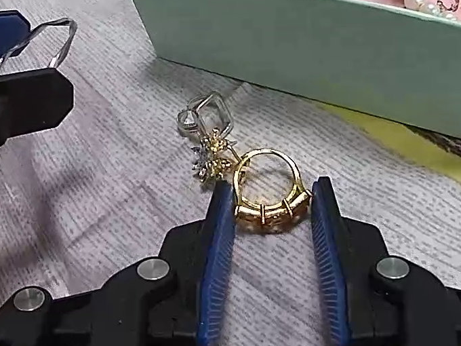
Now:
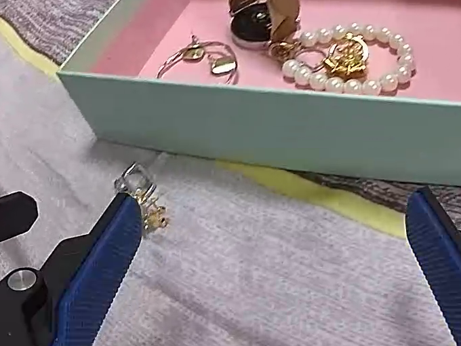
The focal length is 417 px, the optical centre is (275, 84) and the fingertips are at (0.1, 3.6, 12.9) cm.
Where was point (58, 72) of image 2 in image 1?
out of view
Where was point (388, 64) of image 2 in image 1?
out of view
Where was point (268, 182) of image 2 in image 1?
[384, 138]
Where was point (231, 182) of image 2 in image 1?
[336, 133]
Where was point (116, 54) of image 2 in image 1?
out of view
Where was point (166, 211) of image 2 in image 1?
[247, 162]
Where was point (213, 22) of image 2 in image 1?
out of view
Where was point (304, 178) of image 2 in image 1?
[427, 140]
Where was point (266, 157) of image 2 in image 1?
[383, 106]
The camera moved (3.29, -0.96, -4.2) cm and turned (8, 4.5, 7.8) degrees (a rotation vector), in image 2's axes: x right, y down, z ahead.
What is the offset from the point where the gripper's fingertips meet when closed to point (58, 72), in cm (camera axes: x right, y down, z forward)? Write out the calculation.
In image 1: out of view, so can't triangulate
Estimated depth ≈ 17.9 cm
Right of the camera ≈ -10.3 cm
Down from the camera ≈ -0.6 cm
Offset = (right, down, depth) - fingertips = (-10.3, -0.6, 17.9) - (0.1, 3.6, 12.9) = (-10.4, -4.2, 5.0) cm
Between the fingers? no
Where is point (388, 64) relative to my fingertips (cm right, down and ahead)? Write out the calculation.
In image 1: out of view, so can't triangulate
Estimated depth ≈ 22.2 cm
Right of the camera ≈ 6.2 cm
Down from the camera ≈ -1.1 cm
Offset = (right, down, depth) - fingertips = (6.2, -1.1, 22.2) - (0.1, 3.6, 12.9) = (6.1, -4.7, 9.3) cm
Between the fingers? no
